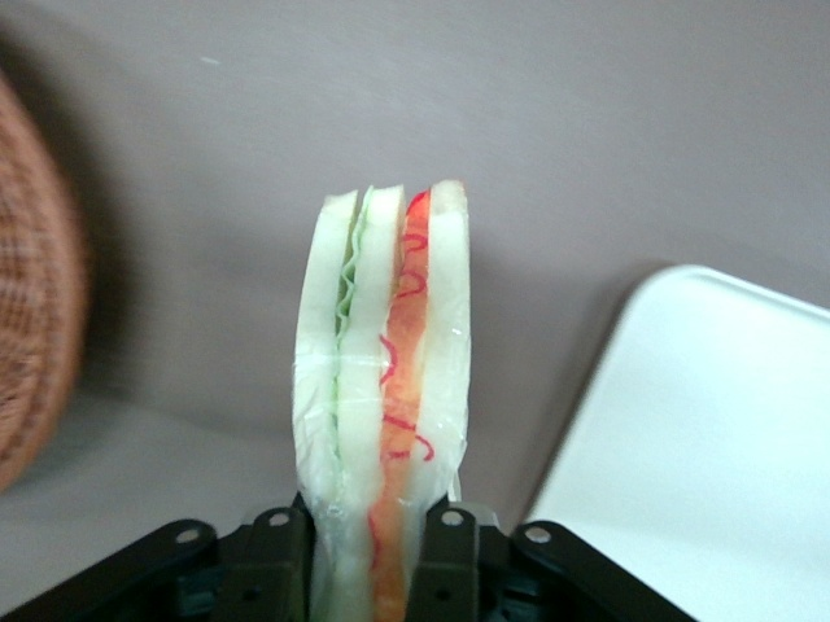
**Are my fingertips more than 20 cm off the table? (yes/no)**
no

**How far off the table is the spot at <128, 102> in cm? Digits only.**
0.0

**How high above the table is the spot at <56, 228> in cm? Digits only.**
5.8

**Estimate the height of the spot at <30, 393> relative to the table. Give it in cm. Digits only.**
5.8

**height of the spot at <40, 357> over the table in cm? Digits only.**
5.8

